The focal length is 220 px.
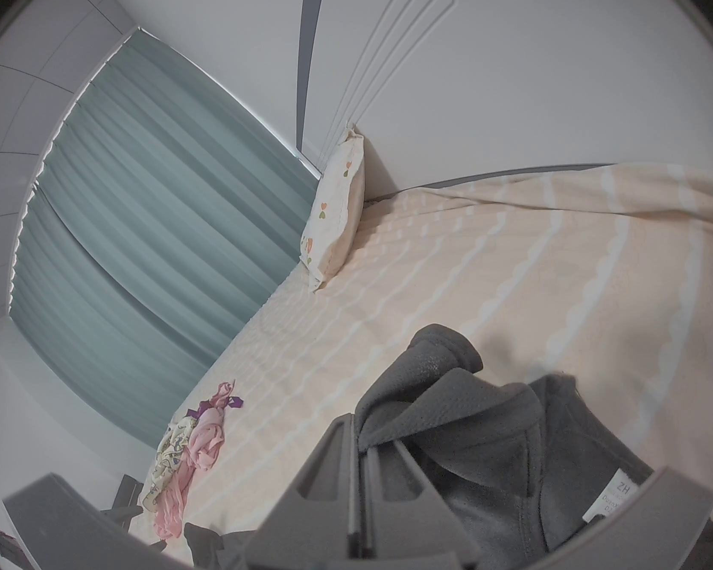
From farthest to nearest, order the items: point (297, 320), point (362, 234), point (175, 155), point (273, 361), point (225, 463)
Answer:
point (175, 155), point (362, 234), point (297, 320), point (273, 361), point (225, 463)

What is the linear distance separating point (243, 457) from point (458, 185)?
62.7 centimetres

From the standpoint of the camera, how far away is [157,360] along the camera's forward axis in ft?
4.328

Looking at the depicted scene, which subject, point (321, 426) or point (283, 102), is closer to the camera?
point (321, 426)

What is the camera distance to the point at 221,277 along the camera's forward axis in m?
1.418

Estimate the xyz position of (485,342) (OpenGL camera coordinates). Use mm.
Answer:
(113, -49, -174)

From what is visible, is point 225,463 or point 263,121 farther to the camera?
point 263,121

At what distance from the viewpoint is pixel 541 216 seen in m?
0.212

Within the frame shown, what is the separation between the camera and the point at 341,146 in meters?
0.554

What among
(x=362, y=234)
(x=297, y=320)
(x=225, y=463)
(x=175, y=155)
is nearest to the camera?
(x=225, y=463)

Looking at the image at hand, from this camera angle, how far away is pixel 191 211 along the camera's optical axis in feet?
4.075

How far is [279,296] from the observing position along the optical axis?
983 mm

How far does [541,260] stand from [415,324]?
154 millimetres

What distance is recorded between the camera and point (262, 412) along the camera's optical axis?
35.0 centimetres

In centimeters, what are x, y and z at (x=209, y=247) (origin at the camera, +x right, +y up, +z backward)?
(-100.5, 27.3, -134.4)

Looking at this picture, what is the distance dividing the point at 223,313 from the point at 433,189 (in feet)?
5.248

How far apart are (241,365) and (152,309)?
1.303 metres

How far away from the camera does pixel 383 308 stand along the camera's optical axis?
324mm

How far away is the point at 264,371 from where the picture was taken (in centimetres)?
47.9

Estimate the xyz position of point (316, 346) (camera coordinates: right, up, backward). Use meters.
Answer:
(-0.072, -0.109, -0.382)

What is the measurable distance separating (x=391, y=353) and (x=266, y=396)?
298 millimetres

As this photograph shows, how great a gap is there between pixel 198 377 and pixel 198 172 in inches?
61.01

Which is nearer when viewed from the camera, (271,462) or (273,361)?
(271,462)
